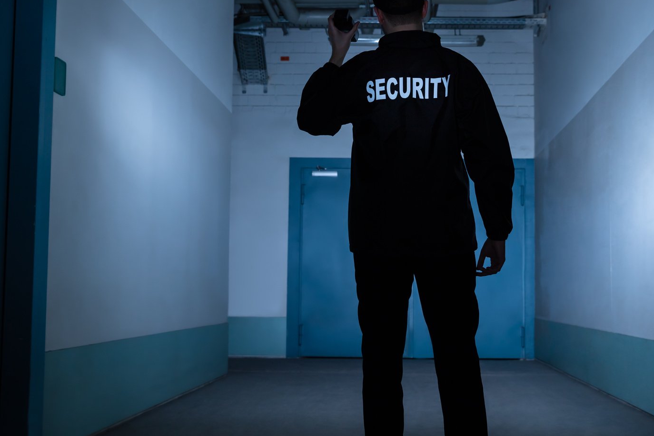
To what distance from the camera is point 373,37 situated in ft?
25.6

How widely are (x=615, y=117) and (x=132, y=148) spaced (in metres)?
2.79

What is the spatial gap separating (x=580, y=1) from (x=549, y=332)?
2.82 m

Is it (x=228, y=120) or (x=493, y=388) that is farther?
(x=228, y=120)

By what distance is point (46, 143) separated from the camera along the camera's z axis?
10.4 ft

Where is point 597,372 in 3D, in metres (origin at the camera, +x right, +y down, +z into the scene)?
(1.76, 1.01, 5.45)

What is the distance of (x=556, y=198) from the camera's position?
6835 millimetres

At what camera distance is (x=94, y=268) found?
147 inches

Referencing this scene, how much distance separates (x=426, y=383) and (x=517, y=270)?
258cm

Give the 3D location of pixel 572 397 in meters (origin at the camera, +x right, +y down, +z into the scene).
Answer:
(1.48, 1.08, 5.06)

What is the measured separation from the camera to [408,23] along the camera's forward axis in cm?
233

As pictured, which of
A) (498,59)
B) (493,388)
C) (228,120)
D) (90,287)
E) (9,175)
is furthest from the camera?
(498,59)

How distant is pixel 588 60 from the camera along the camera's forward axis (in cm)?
573

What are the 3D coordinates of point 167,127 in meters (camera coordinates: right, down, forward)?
(-0.91, -0.52, 4.89)

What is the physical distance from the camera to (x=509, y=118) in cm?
810

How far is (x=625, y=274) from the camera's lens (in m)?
4.75

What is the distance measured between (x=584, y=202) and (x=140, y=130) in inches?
123

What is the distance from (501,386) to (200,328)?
204 cm

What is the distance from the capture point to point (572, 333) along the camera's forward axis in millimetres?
6219

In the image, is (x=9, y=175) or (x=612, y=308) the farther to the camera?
(x=612, y=308)

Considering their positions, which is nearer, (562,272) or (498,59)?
(562,272)

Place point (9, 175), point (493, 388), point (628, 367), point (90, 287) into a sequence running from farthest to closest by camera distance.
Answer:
1. point (493, 388)
2. point (628, 367)
3. point (90, 287)
4. point (9, 175)

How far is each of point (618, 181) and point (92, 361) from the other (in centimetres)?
310
